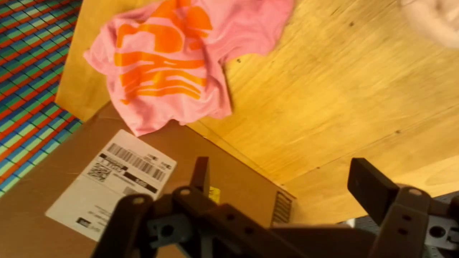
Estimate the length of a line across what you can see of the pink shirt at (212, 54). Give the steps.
True size ≈ 24.3 cm
Endpoints: (106, 77), (276, 41)
Apparent size = √((276 − 106)² + (77 − 41)²) = 174 px
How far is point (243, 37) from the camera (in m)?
0.315
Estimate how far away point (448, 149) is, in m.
0.360
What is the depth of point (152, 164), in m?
0.398
